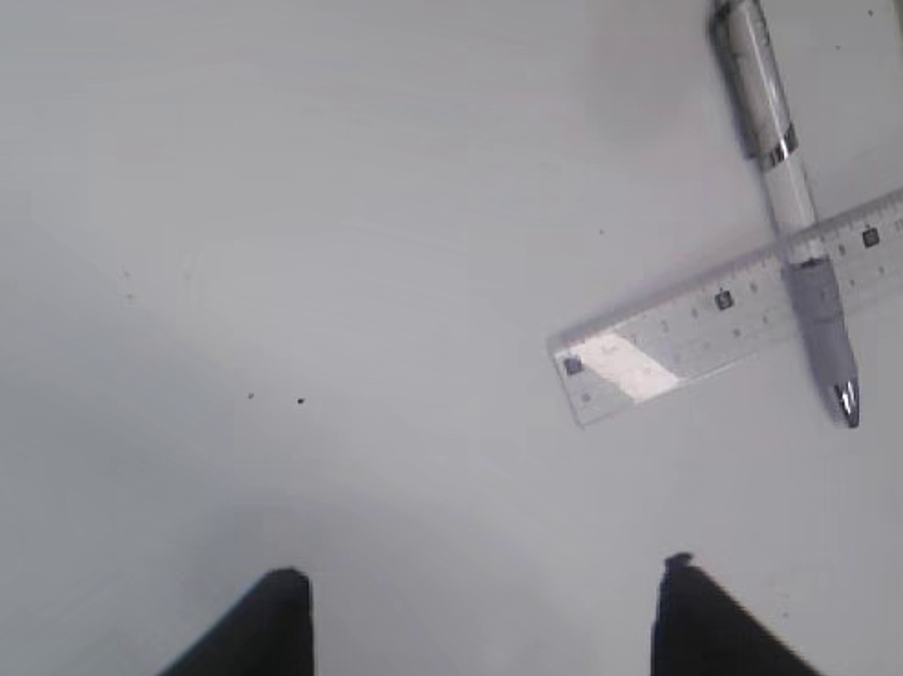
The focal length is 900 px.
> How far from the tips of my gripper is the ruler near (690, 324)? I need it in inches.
6.1 inches.
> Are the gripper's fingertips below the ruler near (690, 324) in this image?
Yes.
